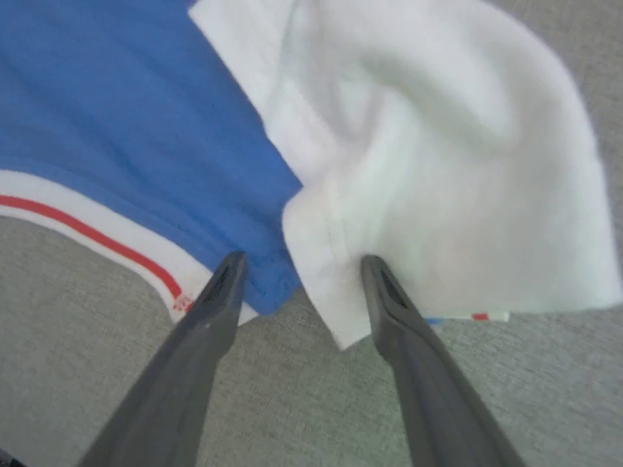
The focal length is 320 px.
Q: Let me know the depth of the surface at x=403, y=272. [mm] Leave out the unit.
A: 100
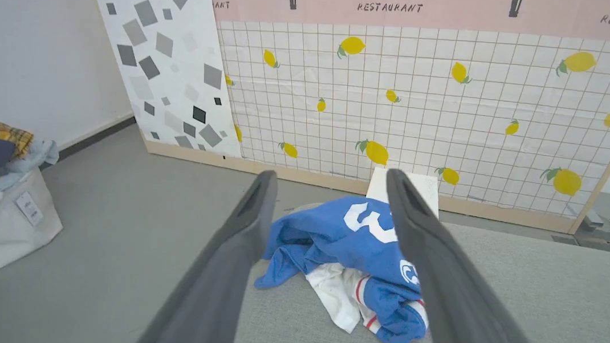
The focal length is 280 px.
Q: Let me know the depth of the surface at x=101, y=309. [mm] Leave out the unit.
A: 775
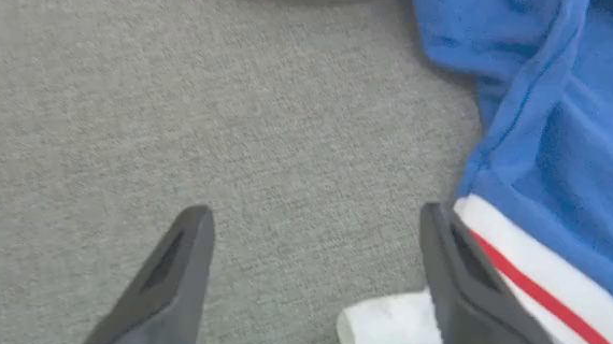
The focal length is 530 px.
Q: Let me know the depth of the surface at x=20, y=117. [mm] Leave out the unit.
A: 181
